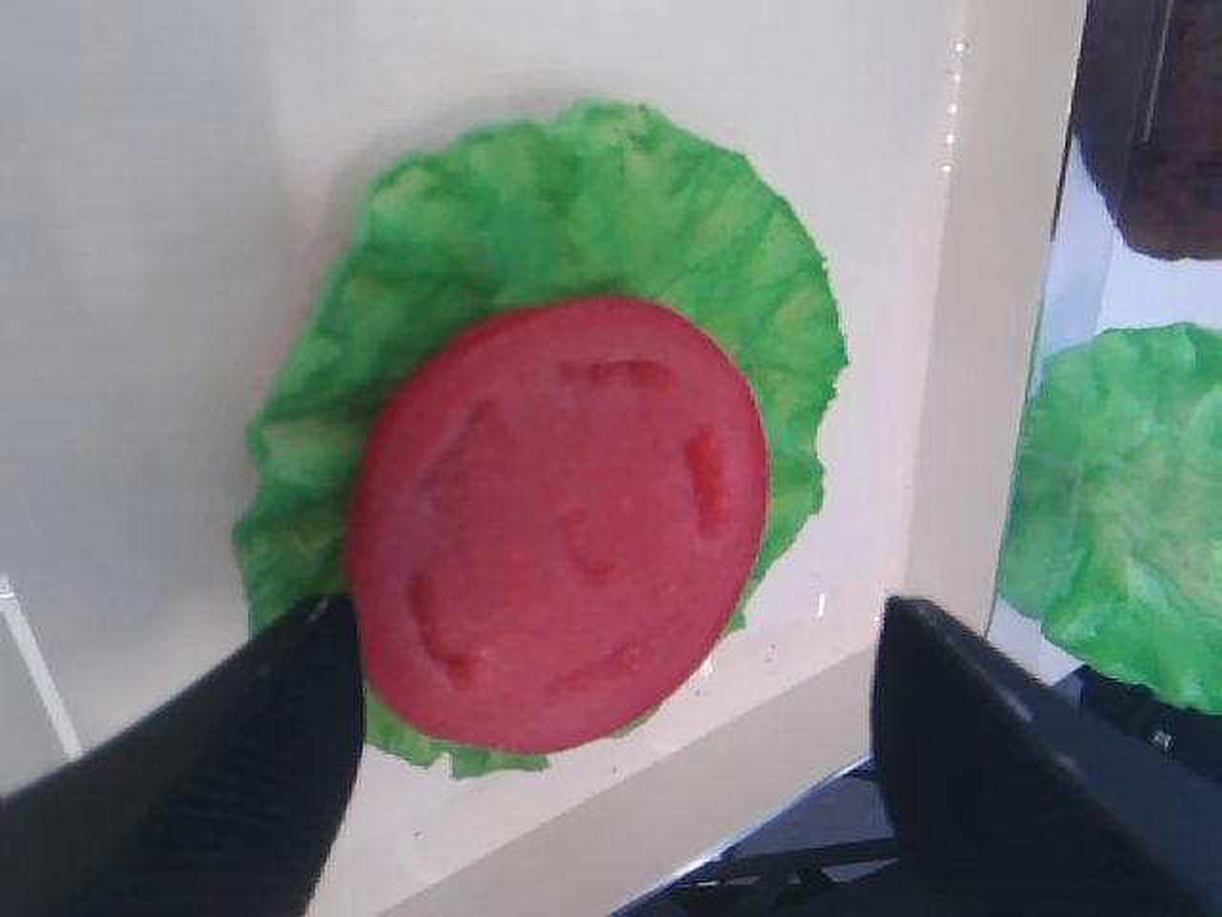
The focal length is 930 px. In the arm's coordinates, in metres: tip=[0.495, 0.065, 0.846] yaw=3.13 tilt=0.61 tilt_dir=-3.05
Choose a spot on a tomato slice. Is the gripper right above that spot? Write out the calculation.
Tomato slice: at (560, 518)
Where the gripper would land: (494, 539)
Gap right in the image ≈ 0.012 m
Gap up in the image ≈ 0.000 m
Image right, in the arm's axes = (cos(yaw), sin(yaw)) = (cos(3.13), sin(3.13)) = (-1.000, 0.012)
Image up, in the arm's axes = (-sin(yaw), cos(yaw)) = (-0.012, -1.000)
Move = gap right × image right + gap up × image up = 0.012 × (-1.000, 0.012) + 0.000 × (-0.012, -1.000) = (-0.012, 0.000) m
Goal = tip + move = (0.495, 0.065) + (-0.012, 0.000) = (0.483, 0.065) m
Length of the move = √((-0.012)² + 0.000²) = 0.012 m
Lined up (within 0.02 m)? 0.012 < 0.02, so yes
